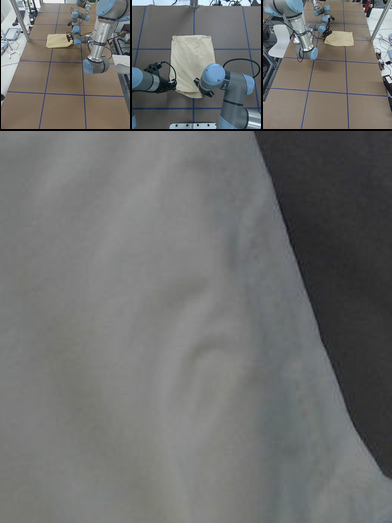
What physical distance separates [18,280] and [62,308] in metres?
0.014

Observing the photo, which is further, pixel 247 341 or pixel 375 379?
pixel 375 379

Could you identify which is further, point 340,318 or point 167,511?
point 340,318

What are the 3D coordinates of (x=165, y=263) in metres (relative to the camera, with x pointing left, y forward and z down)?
(0.007, 0.170, -0.016)

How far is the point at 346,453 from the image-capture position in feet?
0.551

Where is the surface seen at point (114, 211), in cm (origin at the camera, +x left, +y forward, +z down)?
(2.1, 17.6, -2.9)

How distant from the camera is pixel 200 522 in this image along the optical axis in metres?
0.157

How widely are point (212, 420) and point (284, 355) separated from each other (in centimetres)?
2.4

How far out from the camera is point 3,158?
0.179m

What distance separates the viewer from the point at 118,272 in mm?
174

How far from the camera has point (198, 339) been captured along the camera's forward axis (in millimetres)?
165

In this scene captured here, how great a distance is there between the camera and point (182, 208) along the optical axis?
0.557ft

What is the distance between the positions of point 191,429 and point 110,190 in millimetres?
64

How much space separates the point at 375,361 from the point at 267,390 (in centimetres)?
3.8

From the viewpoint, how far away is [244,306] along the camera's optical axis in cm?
16.6

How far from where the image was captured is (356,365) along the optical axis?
0.606ft

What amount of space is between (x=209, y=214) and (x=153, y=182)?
0.054 feet

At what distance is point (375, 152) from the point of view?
17.8 centimetres

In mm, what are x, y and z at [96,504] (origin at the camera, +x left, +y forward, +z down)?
(24, 170, 43)

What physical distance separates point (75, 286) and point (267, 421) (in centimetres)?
5.9

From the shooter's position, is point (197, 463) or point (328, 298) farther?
point (328, 298)
